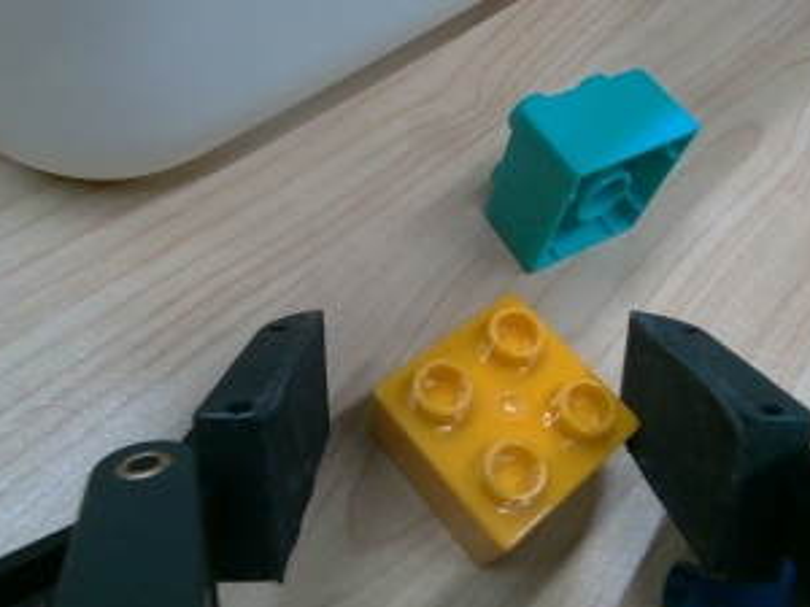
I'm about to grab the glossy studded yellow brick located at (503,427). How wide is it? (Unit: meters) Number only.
0.03
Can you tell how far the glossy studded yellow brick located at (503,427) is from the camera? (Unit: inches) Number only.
4
